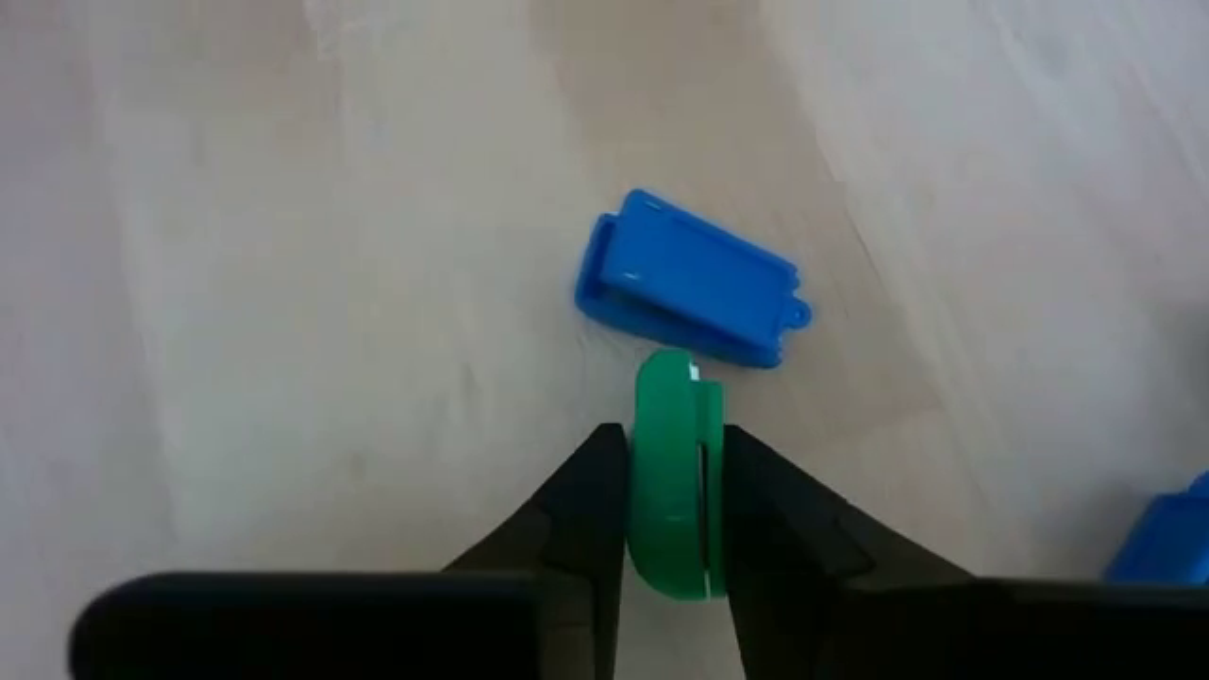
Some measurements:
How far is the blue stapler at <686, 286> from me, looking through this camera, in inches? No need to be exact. 4 in.
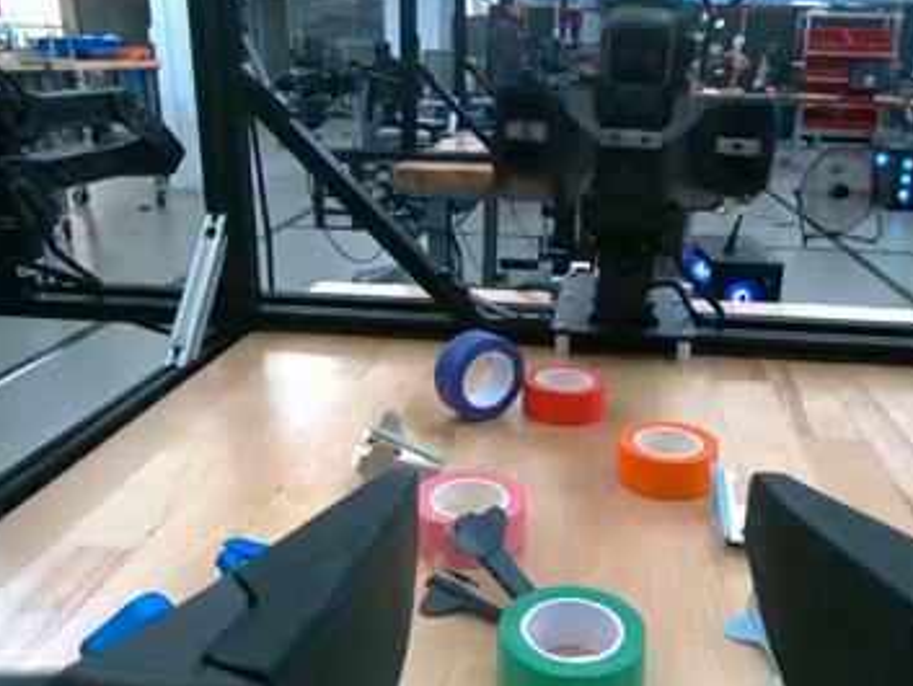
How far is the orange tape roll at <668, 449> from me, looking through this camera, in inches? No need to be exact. 20 in.
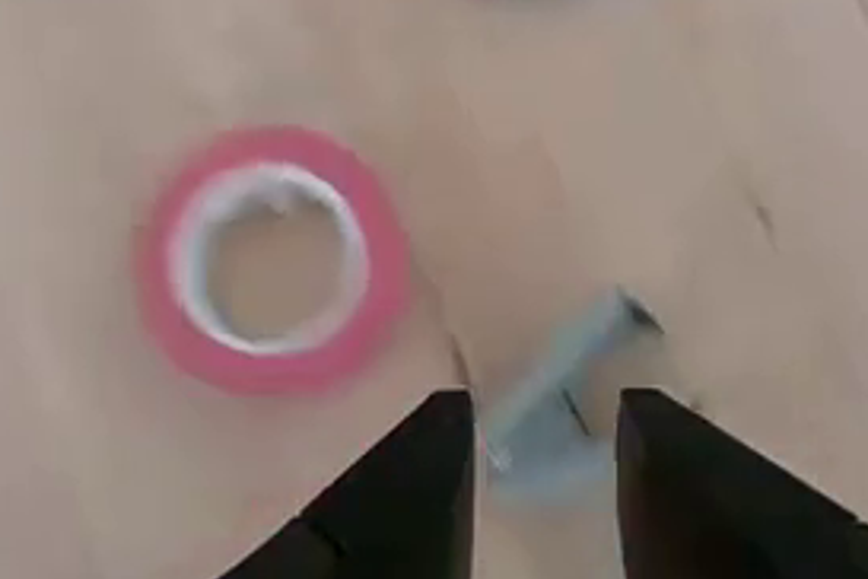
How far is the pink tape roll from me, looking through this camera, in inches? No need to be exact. 9 in.
